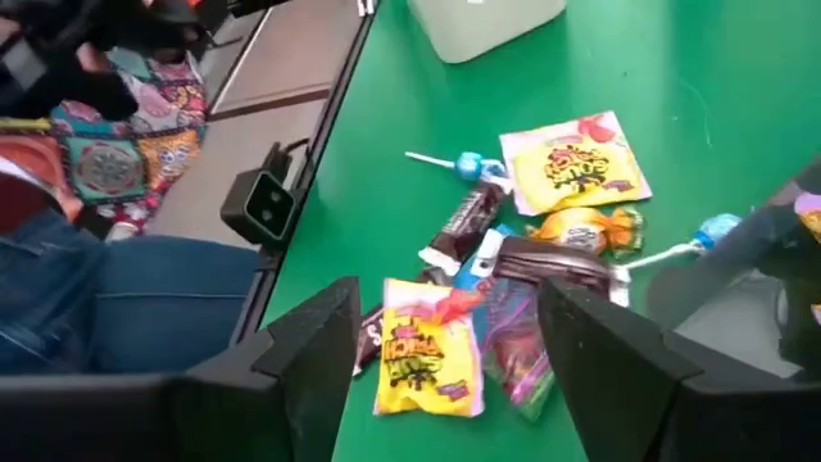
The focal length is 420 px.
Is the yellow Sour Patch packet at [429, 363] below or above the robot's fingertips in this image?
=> below
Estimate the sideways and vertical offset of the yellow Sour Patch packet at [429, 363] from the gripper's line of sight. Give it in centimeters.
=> 0.0 left; 9.0 down
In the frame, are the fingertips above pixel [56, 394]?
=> yes
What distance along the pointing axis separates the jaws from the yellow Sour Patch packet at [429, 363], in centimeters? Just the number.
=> 8.8
